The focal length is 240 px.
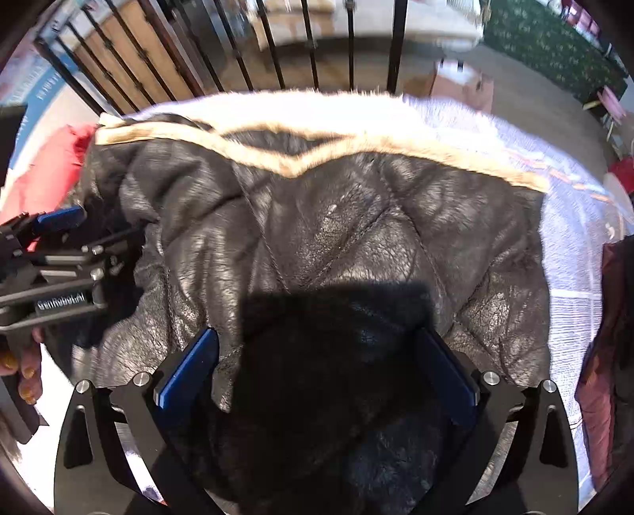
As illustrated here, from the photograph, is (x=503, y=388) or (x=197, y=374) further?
(x=197, y=374)

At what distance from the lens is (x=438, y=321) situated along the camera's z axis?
0.325 feet

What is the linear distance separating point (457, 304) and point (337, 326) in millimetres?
59

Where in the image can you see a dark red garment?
(606,357)

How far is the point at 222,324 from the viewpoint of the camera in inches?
4.29

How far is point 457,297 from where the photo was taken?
0.332 feet

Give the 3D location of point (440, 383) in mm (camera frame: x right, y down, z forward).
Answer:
(50, 49, 79)

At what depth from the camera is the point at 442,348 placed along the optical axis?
8.2 cm

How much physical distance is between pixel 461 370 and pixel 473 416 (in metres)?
0.020

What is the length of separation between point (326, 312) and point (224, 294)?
49 millimetres

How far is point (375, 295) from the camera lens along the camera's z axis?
0.103 m

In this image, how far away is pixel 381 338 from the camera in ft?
0.332

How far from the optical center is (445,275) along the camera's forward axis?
10.2 centimetres

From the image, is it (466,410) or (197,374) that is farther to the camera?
(197,374)

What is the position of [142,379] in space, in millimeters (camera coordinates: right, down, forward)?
(-62, 42, 62)

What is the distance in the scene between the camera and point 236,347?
10.8cm
